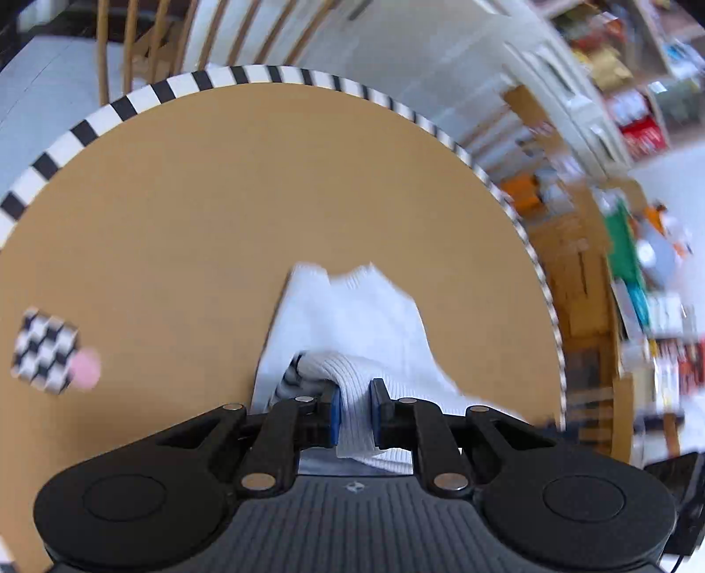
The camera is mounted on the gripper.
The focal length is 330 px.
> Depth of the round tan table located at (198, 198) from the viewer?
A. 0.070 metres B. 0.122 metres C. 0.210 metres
C
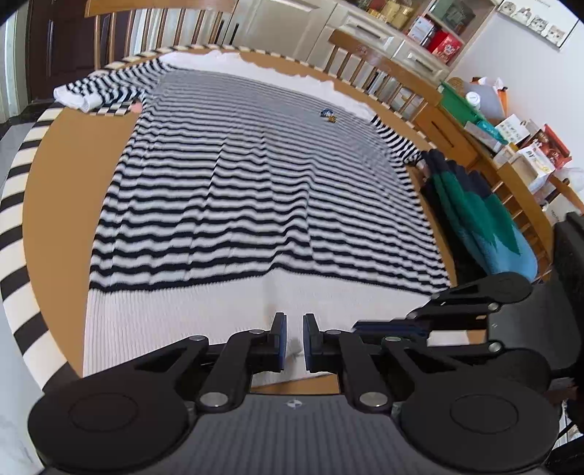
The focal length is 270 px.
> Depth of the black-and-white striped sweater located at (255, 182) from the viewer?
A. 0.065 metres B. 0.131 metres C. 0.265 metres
C
